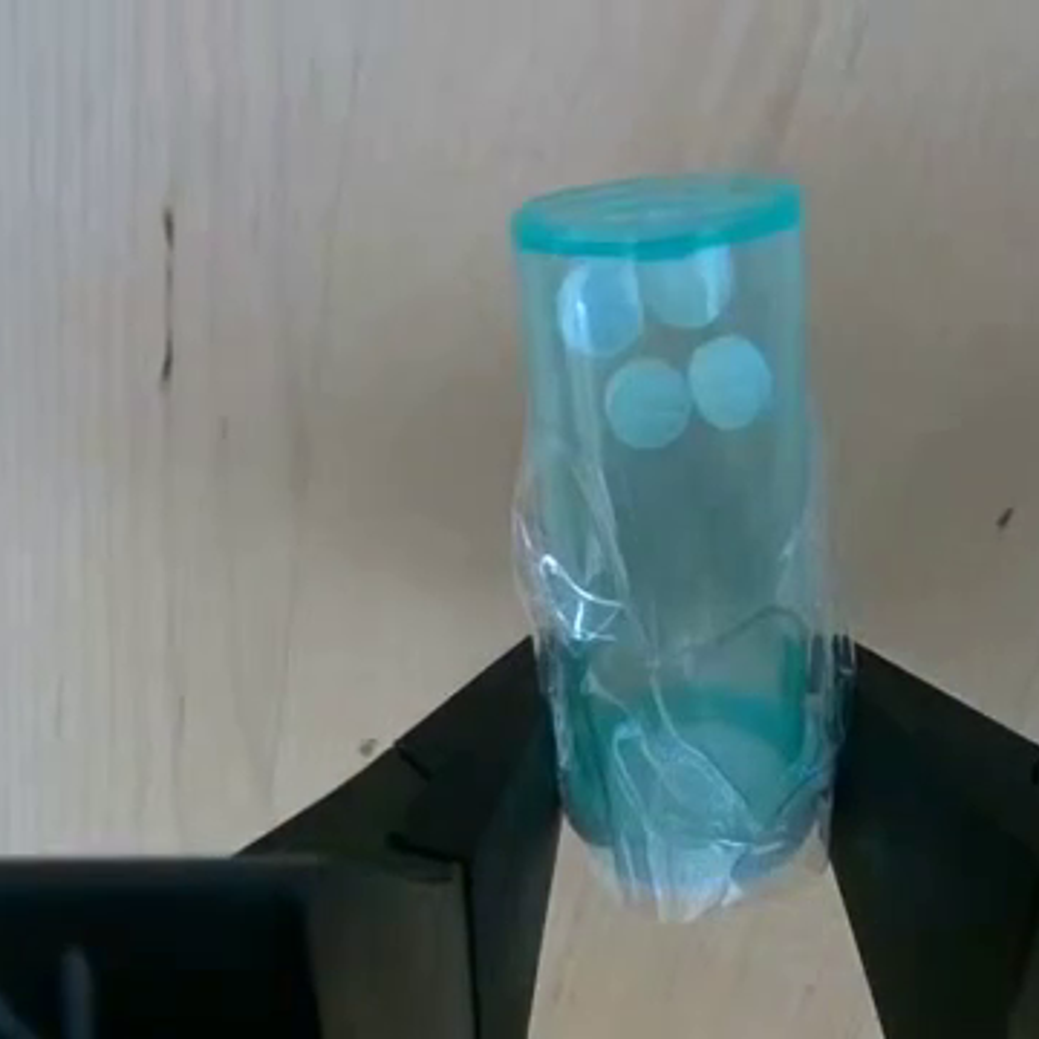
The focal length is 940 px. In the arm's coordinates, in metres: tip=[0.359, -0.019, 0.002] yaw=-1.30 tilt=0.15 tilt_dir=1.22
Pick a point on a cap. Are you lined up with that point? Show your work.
Cap: pixel (679, 780)
Going straight down, the gripper lands at: (685, 691)
Gap right in the picture ~ 0.000 m
Gap up in the picture ~ 0.001 m
Picture right, in the arm's axes = (cos(yaw), sin(yaw)) = (cos(-1.30), sin(-1.30)) = (0.267, -0.964)
Picture up, in the arm's axes = (-sin(yaw), cos(yaw)) = (0.964, 0.267)
Move = gap right * picture right + gap up * picture up = 0.000 * (0.267, -0.964) + 0.001 * (0.964, 0.267) = (0.001, 0.000) m
Target = tip + move = (0.359, -0.019) + (0.001, 0.000) = (0.360, -0.019) m
Distance to move = sqrt(0.001**2 + 0.000**2) = 0.001 m
Lined up (within 0.02 m)? 0.001 < 0.02, so yes
